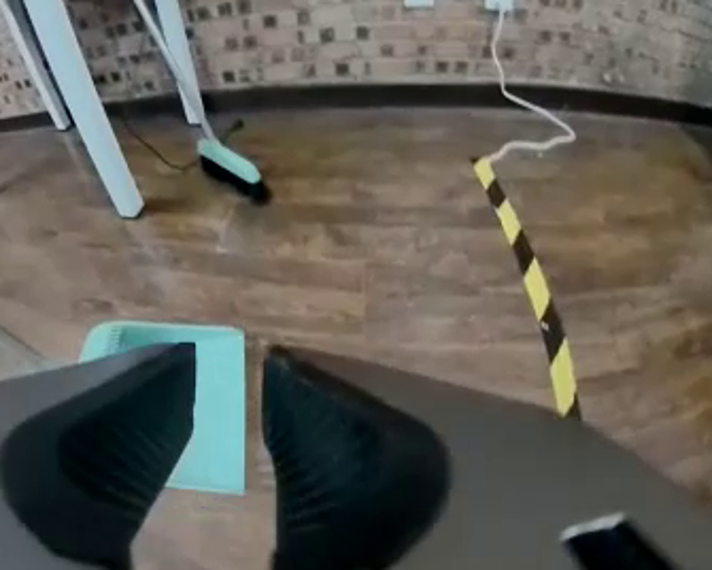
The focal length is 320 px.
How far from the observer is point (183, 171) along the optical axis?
2.466ft

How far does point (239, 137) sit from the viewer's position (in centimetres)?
85.5

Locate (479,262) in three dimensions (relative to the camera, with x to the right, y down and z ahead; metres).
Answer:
(0.237, -0.035, 0.653)

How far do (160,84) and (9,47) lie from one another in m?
0.791

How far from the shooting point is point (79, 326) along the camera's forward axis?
1.546 ft

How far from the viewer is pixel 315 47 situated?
0.807 metres

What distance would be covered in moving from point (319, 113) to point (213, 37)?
0.440 meters

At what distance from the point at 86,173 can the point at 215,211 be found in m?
0.539

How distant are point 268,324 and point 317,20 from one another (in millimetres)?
854

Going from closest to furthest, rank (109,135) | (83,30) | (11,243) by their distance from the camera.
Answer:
(109,135) → (11,243) → (83,30)

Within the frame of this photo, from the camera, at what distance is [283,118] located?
92.7 centimetres

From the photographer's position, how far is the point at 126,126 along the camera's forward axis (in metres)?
0.877

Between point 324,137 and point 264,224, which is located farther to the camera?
point 324,137

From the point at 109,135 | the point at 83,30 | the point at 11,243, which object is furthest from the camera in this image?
the point at 83,30

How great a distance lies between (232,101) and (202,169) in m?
0.352

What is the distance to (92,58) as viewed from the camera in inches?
26.94

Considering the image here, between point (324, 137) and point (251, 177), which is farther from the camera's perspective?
point (324, 137)

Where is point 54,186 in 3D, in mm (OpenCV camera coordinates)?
(-928, -256, 667)

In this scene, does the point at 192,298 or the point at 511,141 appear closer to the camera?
the point at 192,298

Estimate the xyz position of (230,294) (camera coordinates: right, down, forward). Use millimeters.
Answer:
(-222, 25, 564)

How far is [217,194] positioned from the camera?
0.706 meters

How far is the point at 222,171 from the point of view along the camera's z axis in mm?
700

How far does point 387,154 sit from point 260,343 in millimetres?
592
